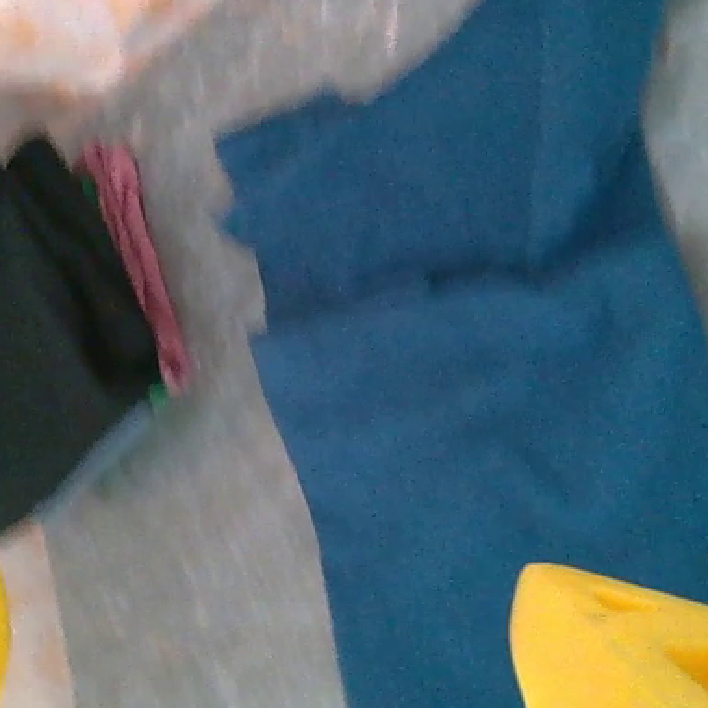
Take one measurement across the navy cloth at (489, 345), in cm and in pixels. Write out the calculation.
Actual size ≈ 21.1 cm
Edge pixels: (262, 375), (700, 319)
Size in pixels = √((700 − 262)² + (375 − 319)²) = 442 px
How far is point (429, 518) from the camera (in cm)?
35.2
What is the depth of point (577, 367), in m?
0.286
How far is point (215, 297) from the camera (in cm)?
48.6
